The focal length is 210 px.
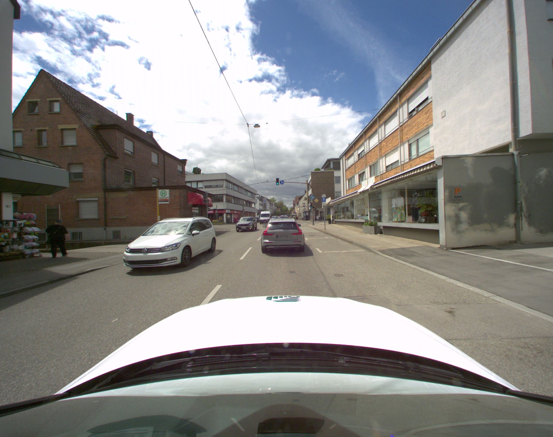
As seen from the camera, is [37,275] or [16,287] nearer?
[16,287]

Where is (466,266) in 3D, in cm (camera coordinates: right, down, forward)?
(494, 129, 549)

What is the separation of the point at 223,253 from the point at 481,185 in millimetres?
10374

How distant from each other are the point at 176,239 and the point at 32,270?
4605 millimetres

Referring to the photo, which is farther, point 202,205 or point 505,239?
point 202,205

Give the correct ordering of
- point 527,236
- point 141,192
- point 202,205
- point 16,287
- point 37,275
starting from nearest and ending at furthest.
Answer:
point 16,287 < point 37,275 < point 527,236 < point 141,192 < point 202,205

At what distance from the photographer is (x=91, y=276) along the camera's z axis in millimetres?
6092

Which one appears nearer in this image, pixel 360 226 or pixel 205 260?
pixel 205 260

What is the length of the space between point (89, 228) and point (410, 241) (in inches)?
918

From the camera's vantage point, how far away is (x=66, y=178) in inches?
361

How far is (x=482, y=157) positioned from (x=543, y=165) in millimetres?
2235

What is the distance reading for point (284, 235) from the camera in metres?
8.11

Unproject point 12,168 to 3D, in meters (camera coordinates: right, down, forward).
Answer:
(-9.58, -1.72, 7.40)

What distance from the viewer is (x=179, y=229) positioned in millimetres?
8751

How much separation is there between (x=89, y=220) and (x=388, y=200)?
915 inches

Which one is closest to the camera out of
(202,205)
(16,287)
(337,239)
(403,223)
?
(16,287)

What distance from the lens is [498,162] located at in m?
7.62

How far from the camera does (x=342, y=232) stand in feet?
50.6

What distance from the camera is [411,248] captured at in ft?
26.7

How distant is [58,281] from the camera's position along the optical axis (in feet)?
18.5

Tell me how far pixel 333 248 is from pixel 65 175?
1246 cm

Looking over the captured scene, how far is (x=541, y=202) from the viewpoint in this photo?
24.8 ft

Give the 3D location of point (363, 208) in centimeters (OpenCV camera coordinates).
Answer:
(780, -83, 1931)
